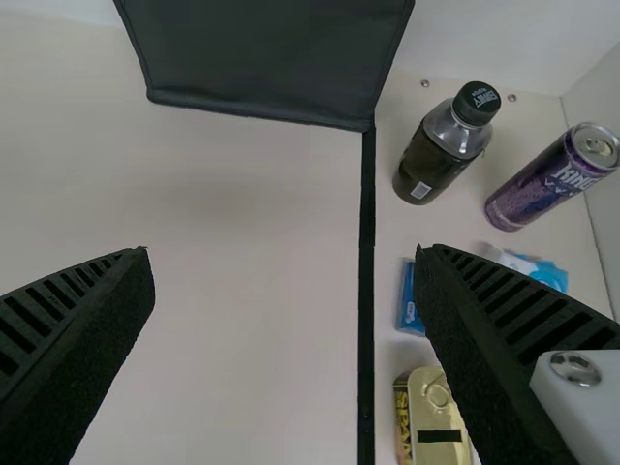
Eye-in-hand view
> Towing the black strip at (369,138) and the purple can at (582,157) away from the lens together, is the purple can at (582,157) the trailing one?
yes
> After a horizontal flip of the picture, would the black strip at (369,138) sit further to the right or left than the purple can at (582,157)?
right
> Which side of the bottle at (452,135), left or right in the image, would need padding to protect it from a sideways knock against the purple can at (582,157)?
right
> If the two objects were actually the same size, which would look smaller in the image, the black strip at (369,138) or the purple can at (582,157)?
the black strip
